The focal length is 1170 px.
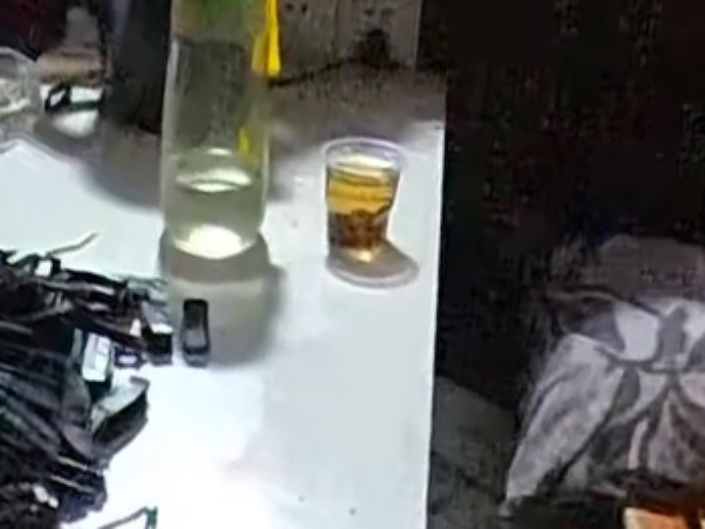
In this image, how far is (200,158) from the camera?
33.06 inches

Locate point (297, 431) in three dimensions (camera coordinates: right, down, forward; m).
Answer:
(-0.031, 0.096, 0.671)

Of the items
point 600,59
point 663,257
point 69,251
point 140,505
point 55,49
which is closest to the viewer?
point 140,505

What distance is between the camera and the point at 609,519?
1051 mm

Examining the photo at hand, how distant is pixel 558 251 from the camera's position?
1.157m

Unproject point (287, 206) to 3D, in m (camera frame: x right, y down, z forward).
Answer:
(-0.052, -0.046, 0.944)

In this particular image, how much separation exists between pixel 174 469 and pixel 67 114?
52.4cm

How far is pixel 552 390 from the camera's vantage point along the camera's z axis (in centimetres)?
111.1

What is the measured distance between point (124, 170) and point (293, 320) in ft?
1.096

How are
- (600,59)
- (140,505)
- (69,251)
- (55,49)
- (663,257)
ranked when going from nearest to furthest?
1. (140,505)
2. (69,251)
3. (600,59)
4. (663,257)
5. (55,49)

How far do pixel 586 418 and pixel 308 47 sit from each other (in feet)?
1.739

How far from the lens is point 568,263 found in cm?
116.1

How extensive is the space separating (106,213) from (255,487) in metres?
0.386

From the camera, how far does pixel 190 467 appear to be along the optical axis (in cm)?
61.4

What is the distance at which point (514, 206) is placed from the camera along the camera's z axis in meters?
1.127

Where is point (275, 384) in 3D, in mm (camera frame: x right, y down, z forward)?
(-47, 73, 709)

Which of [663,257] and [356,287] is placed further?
[663,257]

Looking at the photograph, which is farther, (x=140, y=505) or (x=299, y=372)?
(x=299, y=372)

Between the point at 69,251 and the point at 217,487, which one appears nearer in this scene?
the point at 217,487

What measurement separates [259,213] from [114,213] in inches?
5.20

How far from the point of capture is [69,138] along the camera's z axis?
3.348ft

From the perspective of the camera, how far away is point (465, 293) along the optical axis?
1.246m

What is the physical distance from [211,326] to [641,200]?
0.507 metres
